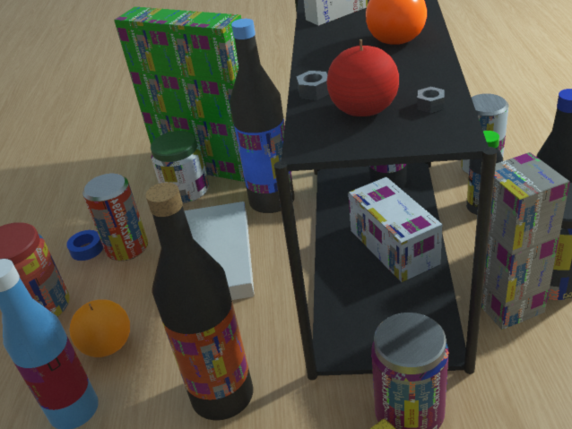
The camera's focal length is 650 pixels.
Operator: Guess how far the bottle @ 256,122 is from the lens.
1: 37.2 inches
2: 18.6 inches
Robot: 1: 37.2 inches
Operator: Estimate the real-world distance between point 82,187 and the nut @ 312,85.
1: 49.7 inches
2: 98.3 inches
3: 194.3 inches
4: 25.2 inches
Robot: 4: 25.2 inches
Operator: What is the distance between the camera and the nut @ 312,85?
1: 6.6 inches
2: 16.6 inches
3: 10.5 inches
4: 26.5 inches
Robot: 4: 26.5 inches
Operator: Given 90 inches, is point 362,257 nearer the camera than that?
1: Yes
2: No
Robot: 1: Yes
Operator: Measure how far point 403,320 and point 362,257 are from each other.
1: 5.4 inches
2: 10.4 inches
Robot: 2: 10.4 inches
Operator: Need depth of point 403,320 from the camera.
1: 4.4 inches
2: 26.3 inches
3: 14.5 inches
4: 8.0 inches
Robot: 2: 26.3 inches
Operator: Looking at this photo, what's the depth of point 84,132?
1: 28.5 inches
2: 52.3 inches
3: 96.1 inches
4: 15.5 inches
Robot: 2: 52.3 inches
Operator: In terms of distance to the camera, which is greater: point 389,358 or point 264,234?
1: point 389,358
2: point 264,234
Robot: 2: point 264,234
